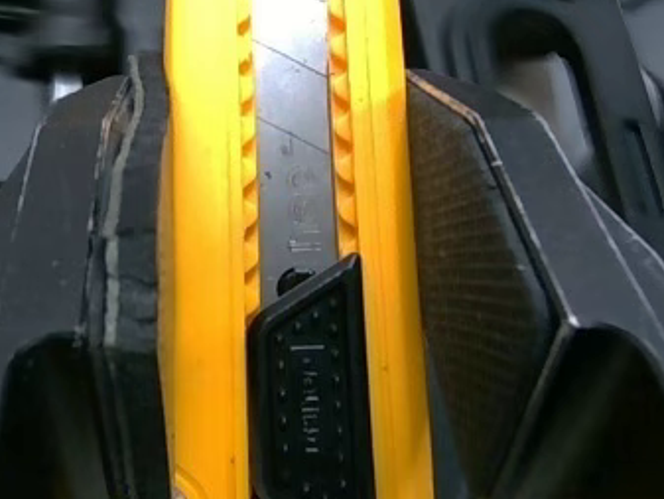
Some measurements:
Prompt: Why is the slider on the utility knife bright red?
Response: The slider isn't red; it's black.

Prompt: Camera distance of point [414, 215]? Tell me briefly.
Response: The camera depth at point [414, 215] is 8.9 cm.

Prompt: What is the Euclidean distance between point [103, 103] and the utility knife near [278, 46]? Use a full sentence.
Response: Between point [103, 103] and the utility knife near [278, 46], the distance is 2.5 cm.

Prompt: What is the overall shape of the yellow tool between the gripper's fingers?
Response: It is long and straight, with roughly parallel sides.

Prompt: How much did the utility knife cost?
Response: I can't tell the knife's price from the photo.

